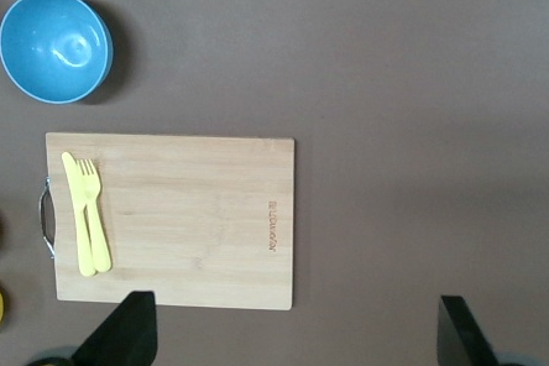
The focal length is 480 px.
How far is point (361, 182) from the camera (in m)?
0.644
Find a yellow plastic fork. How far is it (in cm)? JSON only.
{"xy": [92, 184], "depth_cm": 63.4}
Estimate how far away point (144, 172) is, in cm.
63.4
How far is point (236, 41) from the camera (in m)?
0.619
